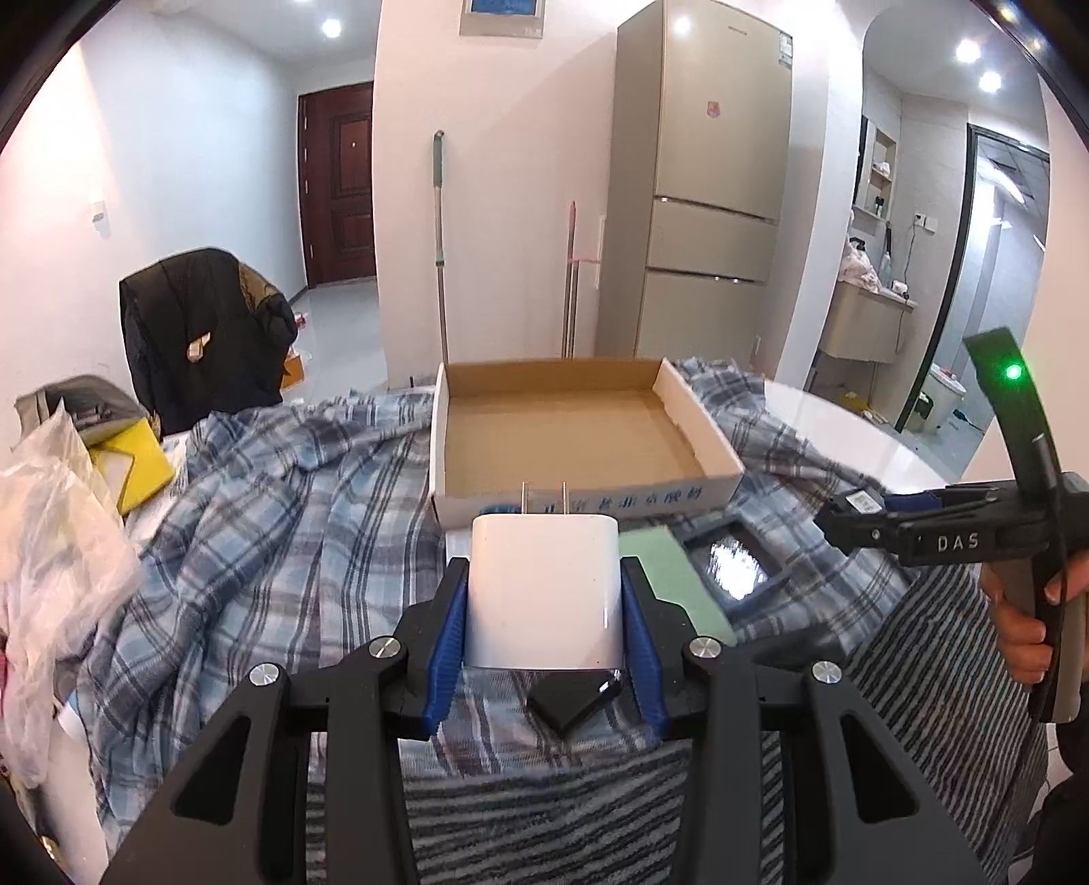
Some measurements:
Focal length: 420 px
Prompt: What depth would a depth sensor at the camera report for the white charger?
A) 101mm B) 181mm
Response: A)

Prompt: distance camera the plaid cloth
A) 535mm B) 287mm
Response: B)

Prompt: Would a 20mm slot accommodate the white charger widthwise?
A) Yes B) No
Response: B)

